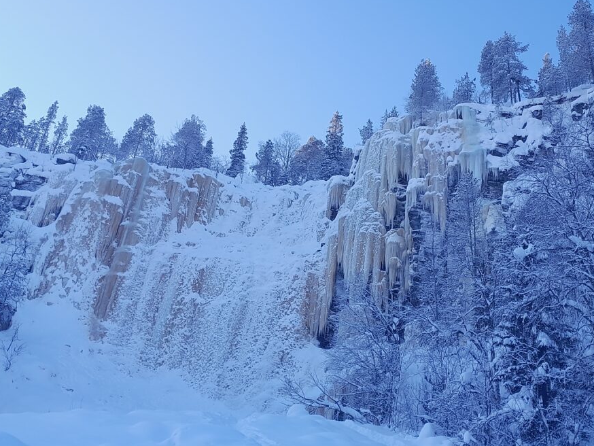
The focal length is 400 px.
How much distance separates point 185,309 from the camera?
2685 cm

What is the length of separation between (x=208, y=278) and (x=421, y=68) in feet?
92.0

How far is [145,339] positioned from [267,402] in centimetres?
942

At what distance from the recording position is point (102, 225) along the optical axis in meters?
29.4

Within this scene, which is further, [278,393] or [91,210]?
[91,210]

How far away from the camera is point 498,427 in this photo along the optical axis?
9835mm

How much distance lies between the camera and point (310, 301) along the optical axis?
2525 centimetres

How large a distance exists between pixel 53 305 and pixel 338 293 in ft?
59.8

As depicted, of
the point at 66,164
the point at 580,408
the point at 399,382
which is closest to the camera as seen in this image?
the point at 580,408

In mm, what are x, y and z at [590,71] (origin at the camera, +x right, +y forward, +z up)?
(23013, 30443, 11828)

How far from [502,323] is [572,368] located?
3127 millimetres

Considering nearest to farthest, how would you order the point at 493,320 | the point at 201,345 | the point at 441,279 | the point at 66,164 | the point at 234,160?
1. the point at 493,320
2. the point at 441,279
3. the point at 201,345
4. the point at 66,164
5. the point at 234,160

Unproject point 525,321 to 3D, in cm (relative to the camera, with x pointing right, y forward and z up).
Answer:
(644, 1093, -279)

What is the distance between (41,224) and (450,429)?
98.9 feet

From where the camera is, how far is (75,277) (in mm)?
27699

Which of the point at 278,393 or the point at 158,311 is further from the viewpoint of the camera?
the point at 158,311

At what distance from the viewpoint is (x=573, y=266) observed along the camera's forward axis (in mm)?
8008

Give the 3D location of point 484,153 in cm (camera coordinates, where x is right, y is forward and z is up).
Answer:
(1085, 2273, 399)

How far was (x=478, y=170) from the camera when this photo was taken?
73.5 feet

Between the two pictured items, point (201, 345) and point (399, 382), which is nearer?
point (399, 382)

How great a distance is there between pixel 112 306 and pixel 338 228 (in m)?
15.9

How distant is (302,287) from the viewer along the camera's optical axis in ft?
86.0

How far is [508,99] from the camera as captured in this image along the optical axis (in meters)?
37.0
